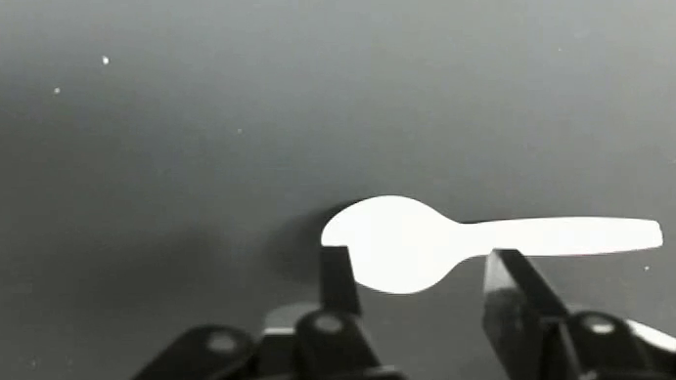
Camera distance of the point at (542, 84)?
approx. 25.0cm

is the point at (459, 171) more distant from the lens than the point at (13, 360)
yes

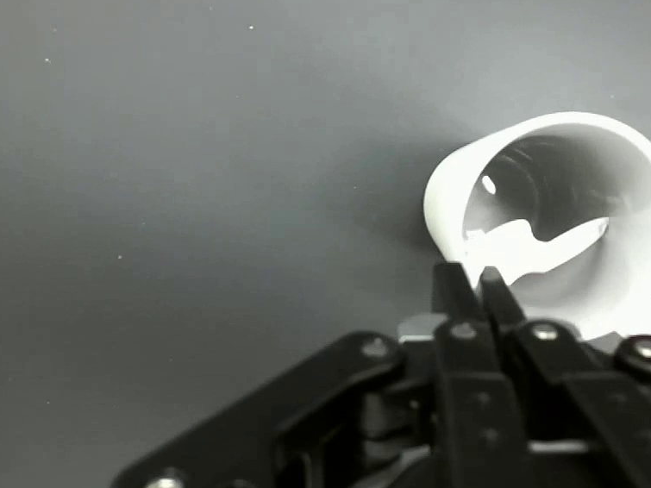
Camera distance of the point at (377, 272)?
approx. 36.0cm

